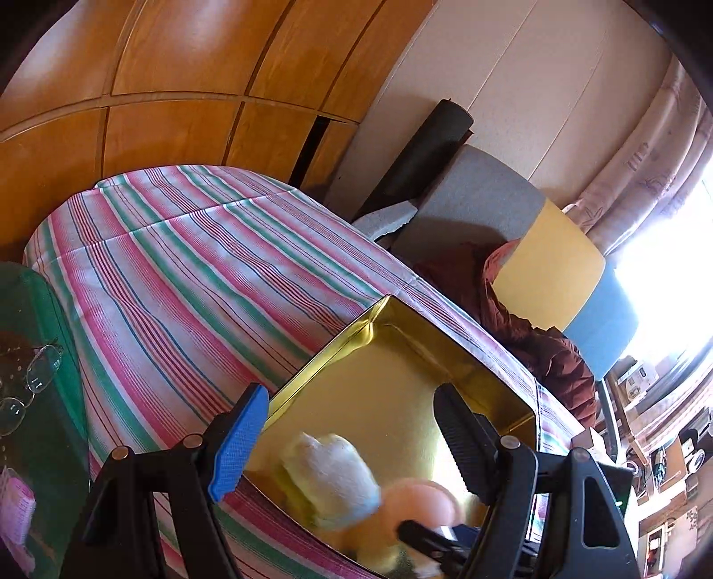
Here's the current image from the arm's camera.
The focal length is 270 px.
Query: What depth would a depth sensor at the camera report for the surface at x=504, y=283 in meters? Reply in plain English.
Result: Its depth is about 0.898m.
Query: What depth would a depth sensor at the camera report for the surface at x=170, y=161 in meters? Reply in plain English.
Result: Its depth is about 0.489m.
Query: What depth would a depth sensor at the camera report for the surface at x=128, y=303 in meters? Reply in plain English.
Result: Its depth is about 0.218m.
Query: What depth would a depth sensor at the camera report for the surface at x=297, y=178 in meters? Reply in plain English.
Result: Its depth is about 1.025m.
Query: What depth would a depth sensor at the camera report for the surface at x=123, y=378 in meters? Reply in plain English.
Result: Its depth is about 0.169m.
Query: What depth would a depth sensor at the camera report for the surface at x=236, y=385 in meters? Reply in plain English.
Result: Its depth is about 0.227m.
